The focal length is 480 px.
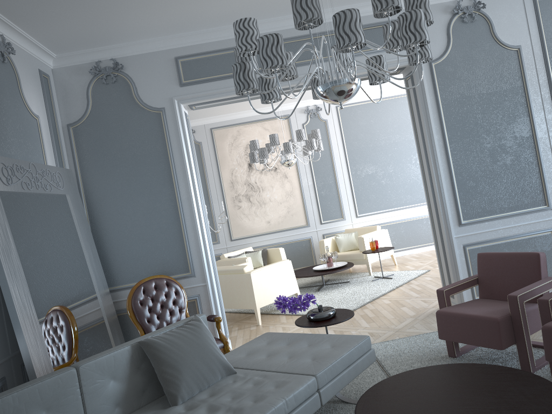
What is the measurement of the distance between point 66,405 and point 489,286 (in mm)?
2648

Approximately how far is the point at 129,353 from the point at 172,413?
362 mm

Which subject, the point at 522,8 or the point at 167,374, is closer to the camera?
the point at 167,374

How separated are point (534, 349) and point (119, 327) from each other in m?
3.02

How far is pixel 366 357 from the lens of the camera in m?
2.71

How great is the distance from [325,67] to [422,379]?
2.65 metres

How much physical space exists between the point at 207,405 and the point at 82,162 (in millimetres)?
2548

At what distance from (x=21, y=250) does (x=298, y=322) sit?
1.79 metres

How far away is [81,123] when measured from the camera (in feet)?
13.1

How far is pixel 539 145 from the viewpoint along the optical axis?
4.12m

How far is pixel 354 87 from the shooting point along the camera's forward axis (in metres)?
2.29

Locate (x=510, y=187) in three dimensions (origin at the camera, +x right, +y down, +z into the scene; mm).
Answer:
(2021, -93, 4115)

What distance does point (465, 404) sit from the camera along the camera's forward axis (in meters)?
2.04

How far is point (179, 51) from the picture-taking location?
403 centimetres

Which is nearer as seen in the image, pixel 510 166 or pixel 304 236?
pixel 510 166

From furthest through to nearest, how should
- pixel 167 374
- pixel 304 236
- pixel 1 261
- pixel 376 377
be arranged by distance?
pixel 304 236 > pixel 376 377 > pixel 1 261 > pixel 167 374

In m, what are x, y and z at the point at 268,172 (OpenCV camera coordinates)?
(-0.13, -0.42, 7.69)

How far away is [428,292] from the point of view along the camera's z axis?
5051 mm

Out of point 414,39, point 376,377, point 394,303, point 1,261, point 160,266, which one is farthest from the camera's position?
point 394,303

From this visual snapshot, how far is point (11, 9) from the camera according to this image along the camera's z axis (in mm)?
3051

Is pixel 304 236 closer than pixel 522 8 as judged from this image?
No

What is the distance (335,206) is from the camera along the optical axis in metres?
7.72

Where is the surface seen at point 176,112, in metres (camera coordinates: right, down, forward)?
(-0.84, -0.72, 4.01)
